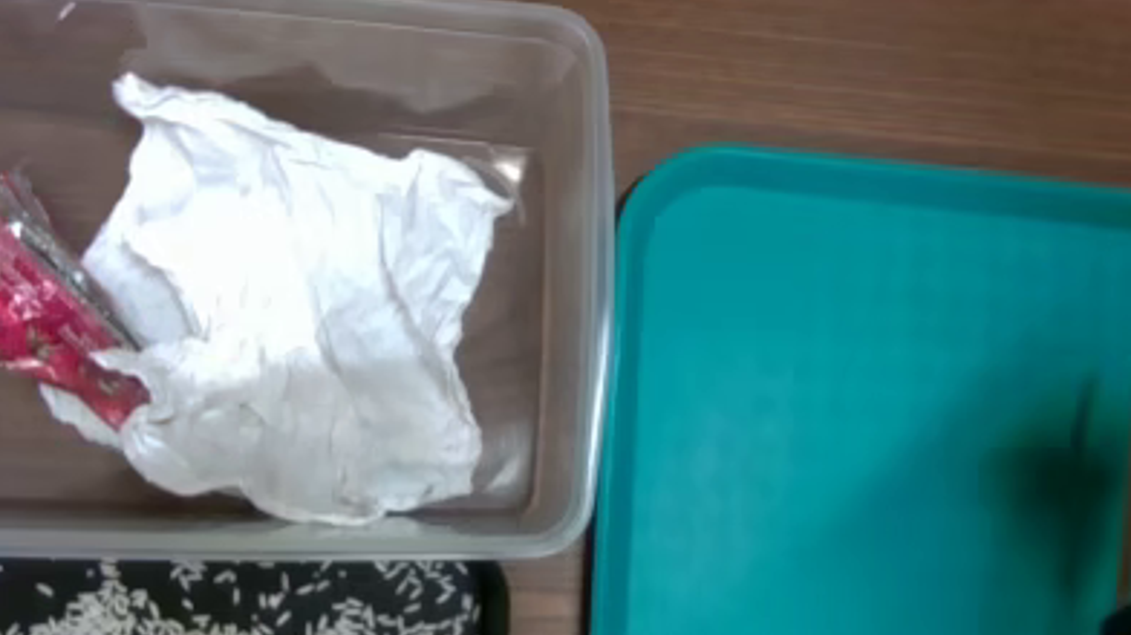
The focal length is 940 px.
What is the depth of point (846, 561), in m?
0.413
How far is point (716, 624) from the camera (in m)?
0.402
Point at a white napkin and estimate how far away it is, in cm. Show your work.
Position in the image: (284, 255)
Opposite edges: (87, 267), (450, 353)
Size in the image = sqrt((450 - 87)**2 + (353 - 267)**2) = 373 px
Real size ~ 14.6 cm
Depth = focal length * real size / size in the image = 940 * 14.6 / 373 = 36.8 cm
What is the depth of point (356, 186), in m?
0.383
